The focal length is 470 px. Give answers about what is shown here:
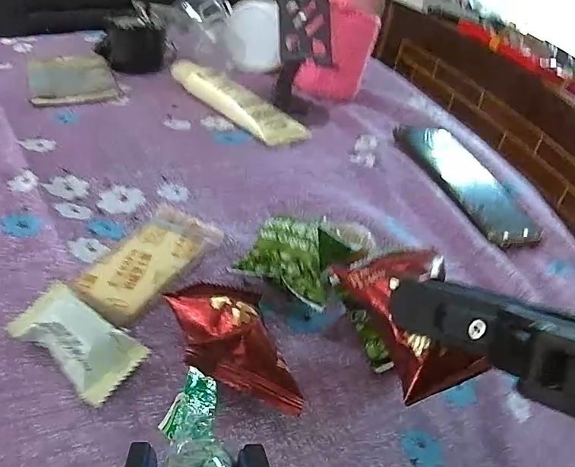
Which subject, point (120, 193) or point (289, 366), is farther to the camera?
point (120, 193)

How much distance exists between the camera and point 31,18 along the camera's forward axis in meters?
1.089

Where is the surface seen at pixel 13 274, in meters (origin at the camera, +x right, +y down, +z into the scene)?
(-0.135, 0.016, 0.203)

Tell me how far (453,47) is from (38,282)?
1195 mm

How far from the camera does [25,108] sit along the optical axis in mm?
349

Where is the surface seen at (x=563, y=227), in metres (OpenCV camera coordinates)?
(0.284, -0.022, 0.420)

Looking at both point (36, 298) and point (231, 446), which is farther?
point (36, 298)

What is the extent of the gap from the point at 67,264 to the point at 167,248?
53 millimetres

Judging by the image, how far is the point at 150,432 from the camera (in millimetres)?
163

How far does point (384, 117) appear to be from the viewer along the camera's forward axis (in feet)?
1.626

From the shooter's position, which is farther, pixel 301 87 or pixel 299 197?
pixel 301 87

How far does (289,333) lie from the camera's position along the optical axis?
0.224 meters

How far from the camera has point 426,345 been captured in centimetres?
16.3

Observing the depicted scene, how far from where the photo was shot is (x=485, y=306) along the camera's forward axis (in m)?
0.140

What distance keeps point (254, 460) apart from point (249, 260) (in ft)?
0.471

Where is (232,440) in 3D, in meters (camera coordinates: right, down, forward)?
(-0.020, 0.081, 0.170)

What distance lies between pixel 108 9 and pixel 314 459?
138.2cm

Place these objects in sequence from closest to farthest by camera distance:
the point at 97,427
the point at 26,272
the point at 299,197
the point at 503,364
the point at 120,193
the point at 503,364
the point at 97,427
the point at 26,272
the point at 120,193
the point at 299,197

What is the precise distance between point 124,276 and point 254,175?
145 millimetres

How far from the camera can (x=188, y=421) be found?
0.384ft

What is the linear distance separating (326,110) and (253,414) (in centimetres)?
36.3

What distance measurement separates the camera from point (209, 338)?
0.178m

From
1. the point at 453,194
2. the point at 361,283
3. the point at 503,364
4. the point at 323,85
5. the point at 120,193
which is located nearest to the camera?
the point at 503,364
